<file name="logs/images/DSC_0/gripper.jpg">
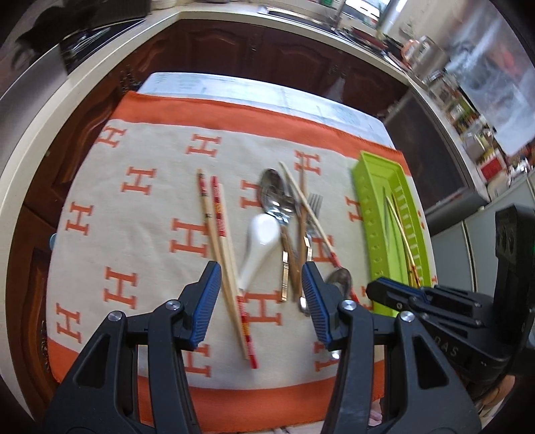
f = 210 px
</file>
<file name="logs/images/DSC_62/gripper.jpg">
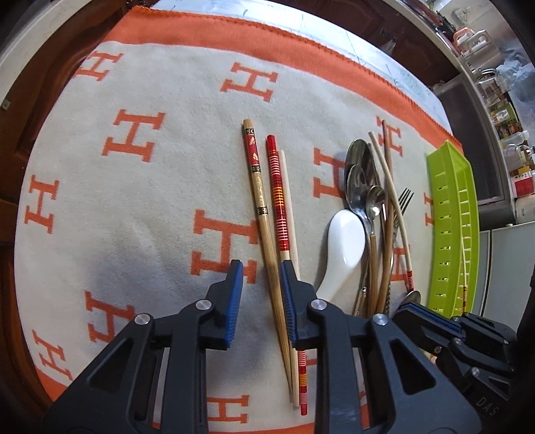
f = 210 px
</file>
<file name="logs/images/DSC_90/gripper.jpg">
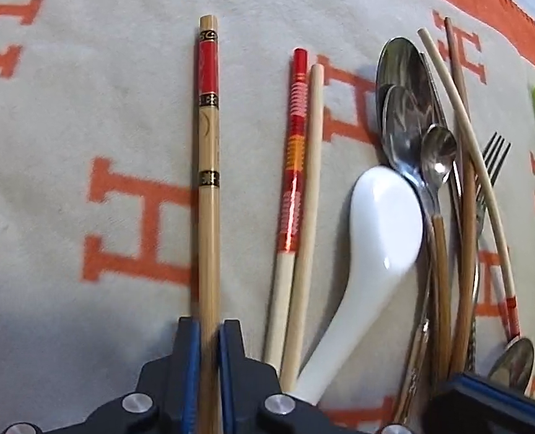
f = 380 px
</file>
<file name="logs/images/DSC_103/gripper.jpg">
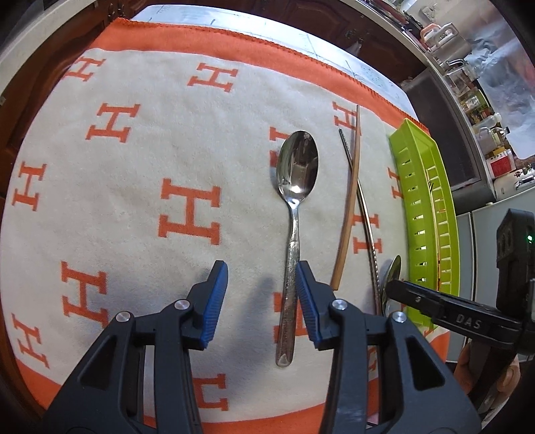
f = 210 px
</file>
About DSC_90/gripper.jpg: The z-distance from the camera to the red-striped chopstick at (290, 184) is 5.6 inches.
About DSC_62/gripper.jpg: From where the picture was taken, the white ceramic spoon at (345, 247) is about 5.4 inches away.
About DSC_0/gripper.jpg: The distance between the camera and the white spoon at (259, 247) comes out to 9.1 inches.
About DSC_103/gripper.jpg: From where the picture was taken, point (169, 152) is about 5.7 inches away.
